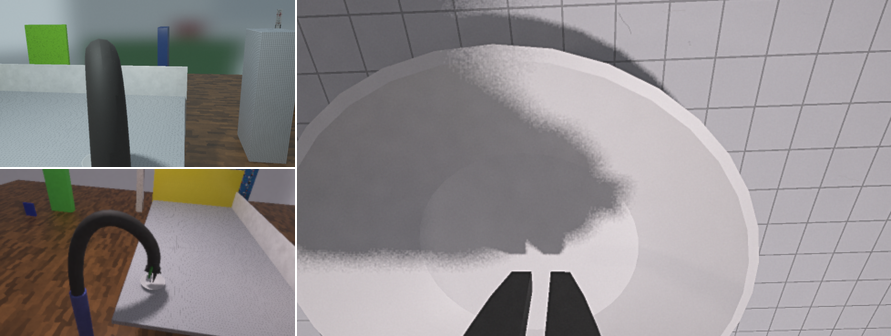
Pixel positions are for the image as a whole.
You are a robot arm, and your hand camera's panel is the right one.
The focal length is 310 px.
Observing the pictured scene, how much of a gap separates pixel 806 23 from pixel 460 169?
0.113 meters

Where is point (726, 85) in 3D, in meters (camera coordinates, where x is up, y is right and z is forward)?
(0.025, 0.040, 0.101)

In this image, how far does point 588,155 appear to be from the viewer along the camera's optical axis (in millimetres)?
99

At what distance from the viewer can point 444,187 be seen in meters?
0.102

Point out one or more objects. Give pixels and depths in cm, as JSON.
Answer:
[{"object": "plate", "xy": [508, 196], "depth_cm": 10.6}]

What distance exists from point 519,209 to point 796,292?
0.124m

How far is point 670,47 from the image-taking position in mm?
95

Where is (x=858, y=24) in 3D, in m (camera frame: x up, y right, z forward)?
(0.040, 0.074, 0.097)

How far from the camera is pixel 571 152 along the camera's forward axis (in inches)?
3.89

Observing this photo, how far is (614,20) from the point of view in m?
0.091

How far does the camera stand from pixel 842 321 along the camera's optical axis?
0.483ft

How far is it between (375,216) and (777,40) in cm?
13.7

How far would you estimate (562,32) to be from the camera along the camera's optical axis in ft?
0.299

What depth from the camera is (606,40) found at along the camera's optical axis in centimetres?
9.3

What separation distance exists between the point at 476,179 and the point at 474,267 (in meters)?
0.039
